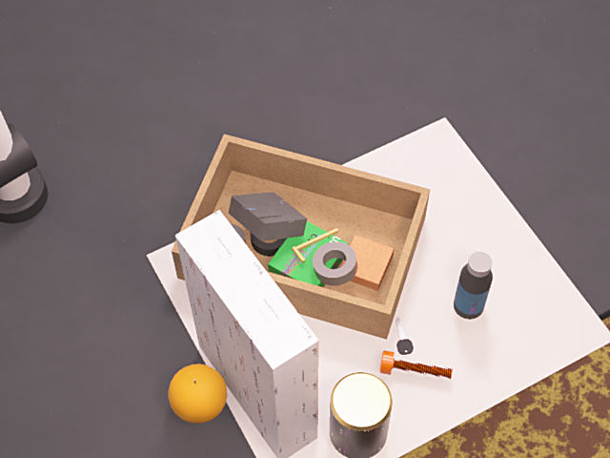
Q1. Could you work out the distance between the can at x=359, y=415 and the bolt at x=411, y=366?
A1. 0.5 feet.

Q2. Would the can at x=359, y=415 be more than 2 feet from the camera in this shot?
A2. Yes.

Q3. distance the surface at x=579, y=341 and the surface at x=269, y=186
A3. 1.6 feet.

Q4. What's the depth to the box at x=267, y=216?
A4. 4.7 feet.

